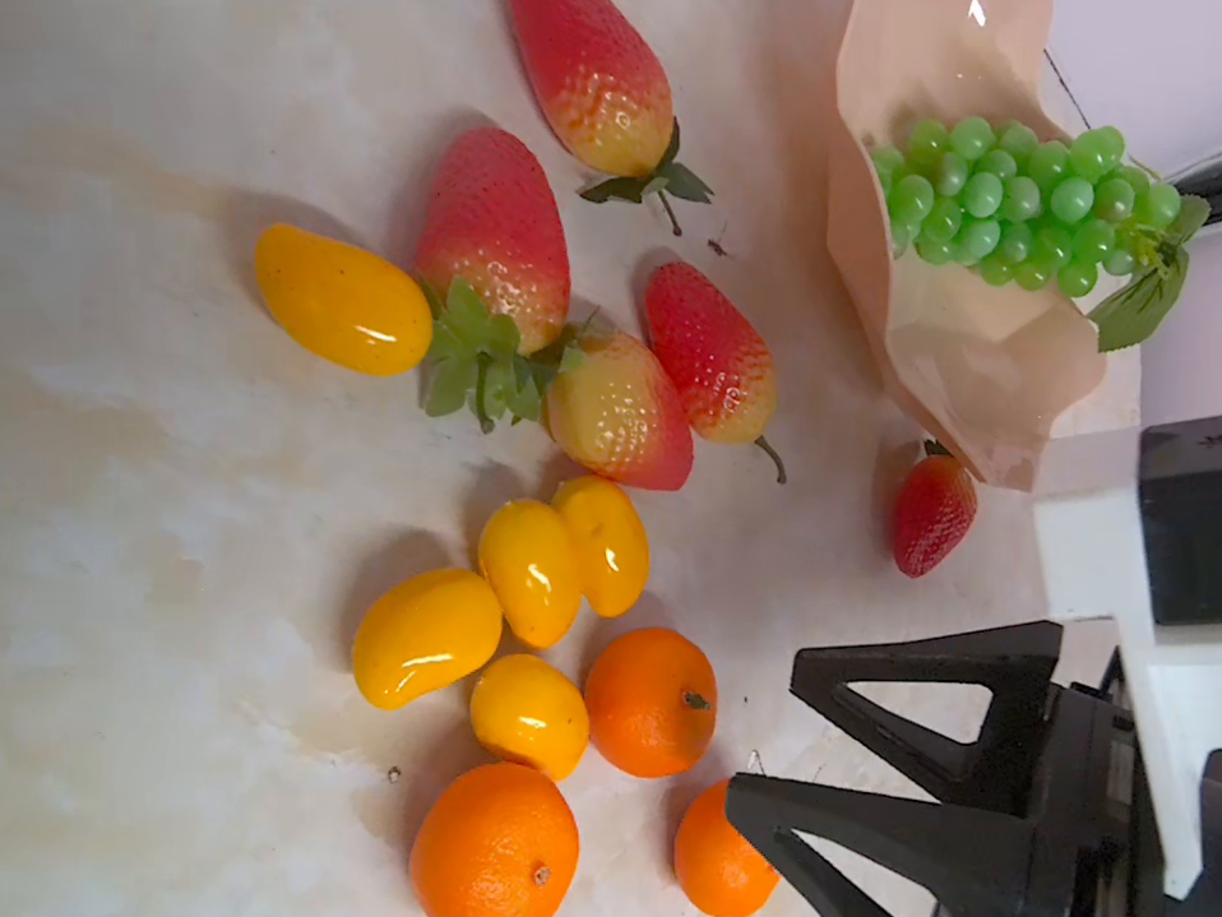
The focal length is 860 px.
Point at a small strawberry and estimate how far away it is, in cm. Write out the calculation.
Position in the image: (933, 513)
Edges: (902, 572), (958, 459)
Size in the image = √((958 - 902)² + (572 - 459)²) = 126 px
Actual size ≈ 5.9 cm
Depth = focal length · actual size / size in the image = 860 · 5.9 / 126 = 40.3 cm
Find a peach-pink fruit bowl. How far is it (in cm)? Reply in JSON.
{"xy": [940, 44], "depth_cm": 41.0}
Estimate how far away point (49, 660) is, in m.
0.16
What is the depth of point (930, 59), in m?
0.41
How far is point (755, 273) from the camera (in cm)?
33.5
